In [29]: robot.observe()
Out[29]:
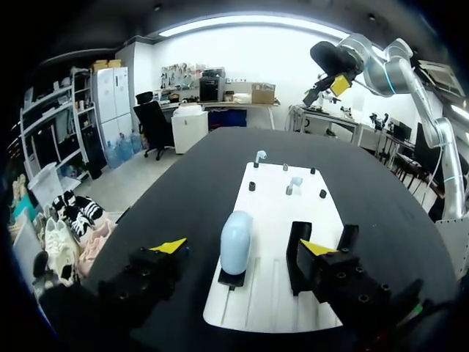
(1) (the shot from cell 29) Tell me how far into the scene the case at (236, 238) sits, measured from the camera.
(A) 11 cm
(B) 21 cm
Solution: A
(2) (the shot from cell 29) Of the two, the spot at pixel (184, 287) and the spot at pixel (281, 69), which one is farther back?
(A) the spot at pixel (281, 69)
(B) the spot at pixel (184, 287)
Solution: A
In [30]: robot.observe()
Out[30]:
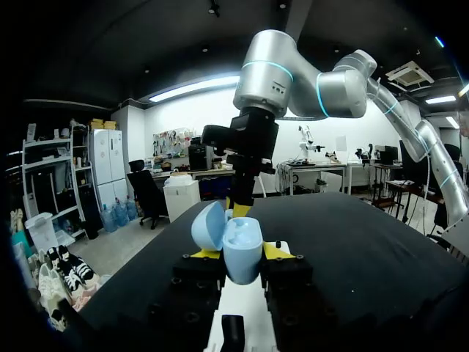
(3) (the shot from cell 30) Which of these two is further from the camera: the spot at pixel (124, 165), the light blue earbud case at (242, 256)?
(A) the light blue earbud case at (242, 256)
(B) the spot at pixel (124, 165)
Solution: B
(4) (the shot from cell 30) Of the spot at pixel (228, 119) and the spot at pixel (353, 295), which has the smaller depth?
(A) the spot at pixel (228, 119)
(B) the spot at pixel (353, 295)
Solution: B
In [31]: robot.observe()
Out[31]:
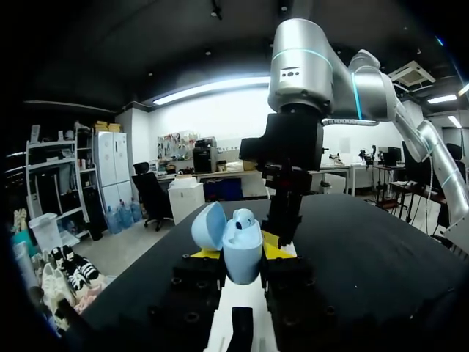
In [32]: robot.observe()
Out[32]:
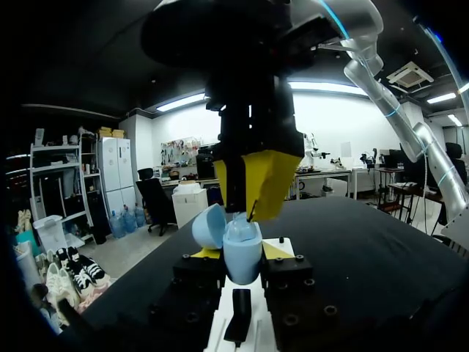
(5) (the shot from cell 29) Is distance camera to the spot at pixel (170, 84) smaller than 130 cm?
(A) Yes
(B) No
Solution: B
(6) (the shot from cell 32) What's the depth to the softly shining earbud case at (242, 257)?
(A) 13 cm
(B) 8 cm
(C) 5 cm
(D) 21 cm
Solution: B
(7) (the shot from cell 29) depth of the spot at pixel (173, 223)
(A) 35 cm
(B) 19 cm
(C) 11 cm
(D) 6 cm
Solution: B
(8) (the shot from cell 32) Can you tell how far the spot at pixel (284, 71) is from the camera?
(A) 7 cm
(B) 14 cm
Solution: A
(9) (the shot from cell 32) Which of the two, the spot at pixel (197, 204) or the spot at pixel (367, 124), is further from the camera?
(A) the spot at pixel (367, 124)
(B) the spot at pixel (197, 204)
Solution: A
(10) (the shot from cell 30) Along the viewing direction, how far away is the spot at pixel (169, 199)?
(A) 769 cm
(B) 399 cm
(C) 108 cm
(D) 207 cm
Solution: D
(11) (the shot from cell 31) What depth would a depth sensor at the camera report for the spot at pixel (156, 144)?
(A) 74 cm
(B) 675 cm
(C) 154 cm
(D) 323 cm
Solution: D
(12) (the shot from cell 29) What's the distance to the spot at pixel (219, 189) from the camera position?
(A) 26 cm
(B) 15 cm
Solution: A
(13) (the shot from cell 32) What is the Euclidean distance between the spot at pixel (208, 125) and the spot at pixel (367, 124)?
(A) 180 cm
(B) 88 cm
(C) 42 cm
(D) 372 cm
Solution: D
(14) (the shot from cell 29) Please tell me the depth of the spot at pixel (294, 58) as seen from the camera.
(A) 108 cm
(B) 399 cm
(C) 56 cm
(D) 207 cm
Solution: D
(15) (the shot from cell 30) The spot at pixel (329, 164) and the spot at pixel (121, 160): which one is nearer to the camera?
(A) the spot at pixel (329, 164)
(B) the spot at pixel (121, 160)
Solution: A
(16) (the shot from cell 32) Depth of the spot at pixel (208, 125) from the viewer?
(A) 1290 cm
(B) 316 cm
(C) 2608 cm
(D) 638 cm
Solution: B
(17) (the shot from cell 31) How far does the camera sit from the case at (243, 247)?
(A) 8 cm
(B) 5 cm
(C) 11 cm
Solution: A
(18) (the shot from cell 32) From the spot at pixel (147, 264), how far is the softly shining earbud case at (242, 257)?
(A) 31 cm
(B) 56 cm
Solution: A
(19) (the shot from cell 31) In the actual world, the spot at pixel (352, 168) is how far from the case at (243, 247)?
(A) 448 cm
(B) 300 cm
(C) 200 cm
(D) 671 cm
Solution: B
